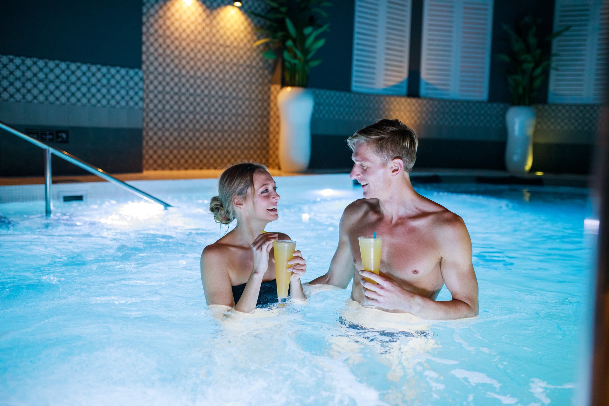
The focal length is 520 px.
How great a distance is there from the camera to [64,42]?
7.74 meters

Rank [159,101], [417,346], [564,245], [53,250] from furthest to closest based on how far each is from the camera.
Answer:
[159,101] → [564,245] → [53,250] → [417,346]

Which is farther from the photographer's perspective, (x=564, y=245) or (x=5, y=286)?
(x=564, y=245)

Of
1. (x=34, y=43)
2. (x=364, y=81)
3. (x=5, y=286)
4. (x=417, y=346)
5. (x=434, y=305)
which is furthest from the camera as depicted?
(x=364, y=81)

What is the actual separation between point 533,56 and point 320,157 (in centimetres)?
498

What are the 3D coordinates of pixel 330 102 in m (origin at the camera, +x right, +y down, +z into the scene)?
(0.52, -2.03, 10.46)

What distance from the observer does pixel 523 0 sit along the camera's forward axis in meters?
11.6

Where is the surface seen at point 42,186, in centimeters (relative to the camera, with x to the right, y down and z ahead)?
(-322, -20, 633)

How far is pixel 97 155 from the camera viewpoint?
27.1ft

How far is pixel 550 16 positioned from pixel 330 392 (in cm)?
1205

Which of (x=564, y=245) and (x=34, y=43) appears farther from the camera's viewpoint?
(x=34, y=43)

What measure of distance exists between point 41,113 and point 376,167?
23.1 feet

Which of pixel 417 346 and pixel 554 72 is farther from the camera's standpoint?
pixel 554 72

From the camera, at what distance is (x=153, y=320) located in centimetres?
291

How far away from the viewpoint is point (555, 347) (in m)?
2.64

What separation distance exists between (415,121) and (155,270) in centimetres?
878

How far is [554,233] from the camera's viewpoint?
5.77 m

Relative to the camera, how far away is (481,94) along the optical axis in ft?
39.2

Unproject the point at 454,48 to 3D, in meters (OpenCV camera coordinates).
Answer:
(3.36, -3.47, 11.57)

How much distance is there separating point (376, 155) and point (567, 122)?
11.3m

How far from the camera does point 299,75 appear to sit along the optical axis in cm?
924

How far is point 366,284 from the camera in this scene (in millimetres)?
1789

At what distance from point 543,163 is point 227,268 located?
1156 cm
